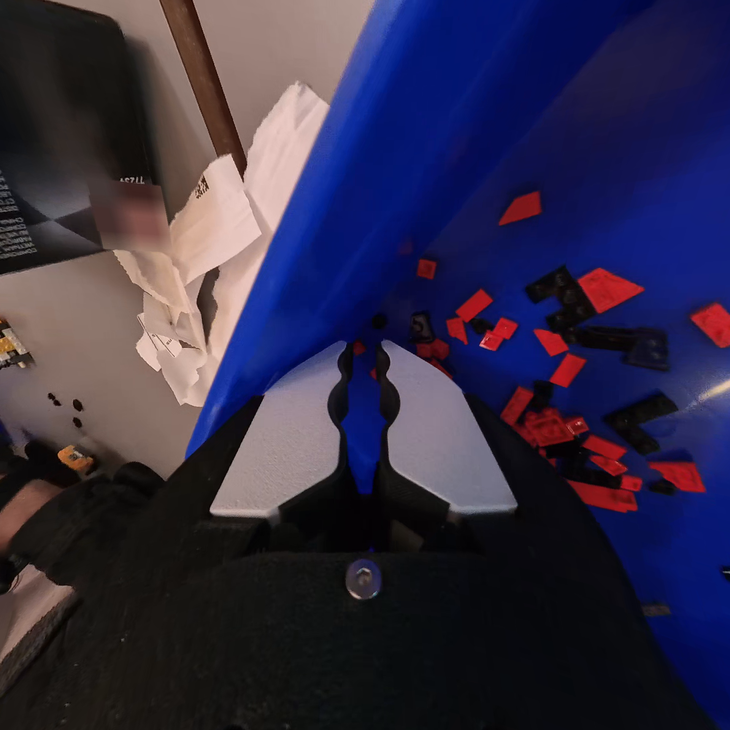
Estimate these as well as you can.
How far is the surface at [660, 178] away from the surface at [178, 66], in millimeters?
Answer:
199 millimeters
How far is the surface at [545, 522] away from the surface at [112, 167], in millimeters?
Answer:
220 millimeters
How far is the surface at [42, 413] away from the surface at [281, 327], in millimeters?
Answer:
635 millimeters
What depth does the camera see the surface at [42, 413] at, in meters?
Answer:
0.48 meters
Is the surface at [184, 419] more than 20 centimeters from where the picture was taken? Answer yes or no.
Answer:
yes
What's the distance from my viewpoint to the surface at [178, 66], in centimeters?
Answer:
14 centimeters
